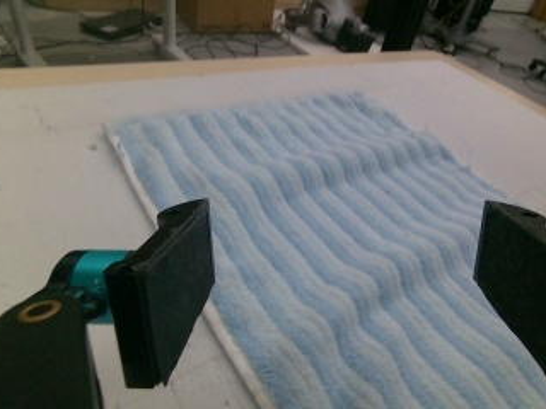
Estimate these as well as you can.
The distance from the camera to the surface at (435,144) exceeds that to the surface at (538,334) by 27 cm.
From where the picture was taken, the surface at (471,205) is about 28 cm away.
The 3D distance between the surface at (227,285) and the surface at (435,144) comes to 25 cm.
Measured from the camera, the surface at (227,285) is 19 cm away.
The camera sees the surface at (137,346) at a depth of 7 cm.
